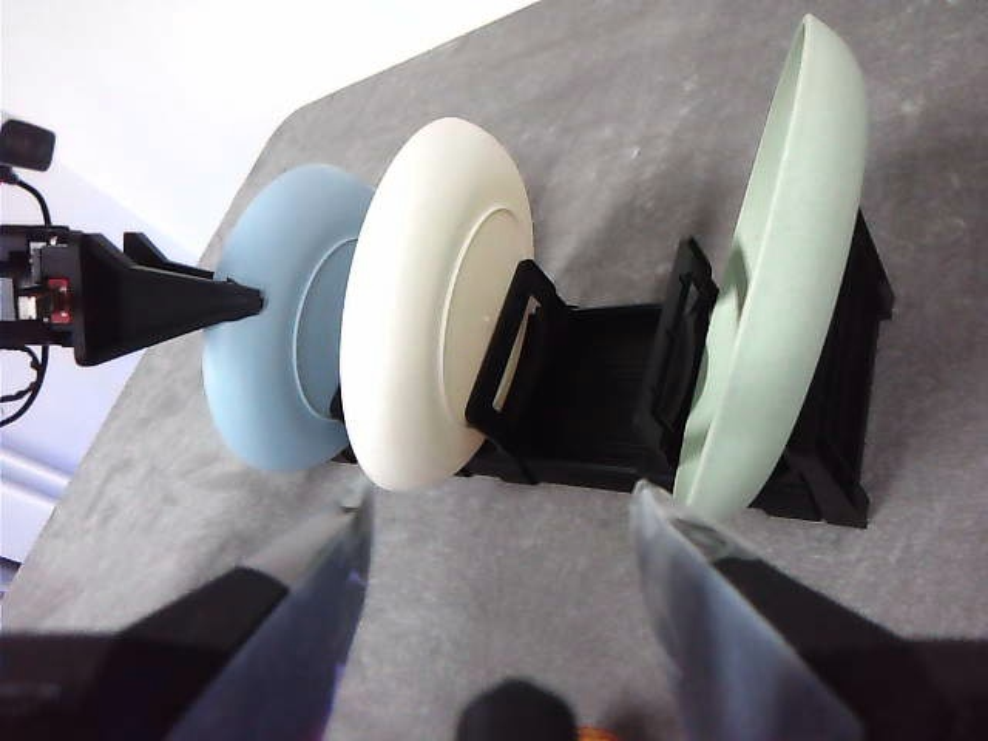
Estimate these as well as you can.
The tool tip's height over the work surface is 21.6cm.
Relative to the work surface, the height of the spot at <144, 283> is 21.1cm.
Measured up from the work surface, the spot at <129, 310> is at 21.0cm.
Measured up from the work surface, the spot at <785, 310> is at 15.6cm.
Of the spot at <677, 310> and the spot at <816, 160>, the spot at <816, 160> is higher.
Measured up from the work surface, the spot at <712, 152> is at 0.0cm.
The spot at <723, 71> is 0.0cm above the work surface.
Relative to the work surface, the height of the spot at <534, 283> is 6.1cm.
